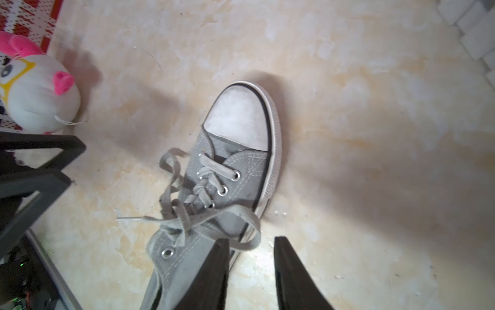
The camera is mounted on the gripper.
Q: Compute the left/right, up/down and forward/back components of the move to the white toe cap seen at (236, 118), in the hand frame.
A: 0.5 inches to the left, 1.7 inches up, 3.5 inches forward
Q: How far sideways must you move the gripper to be aligned with the grey sneaker seen at (231, 177)?
A: 0.7 inches to the left
Q: How far away from the viewer does the grey sneaker seen at (231, 177) sit?
A: Around 6.0 inches
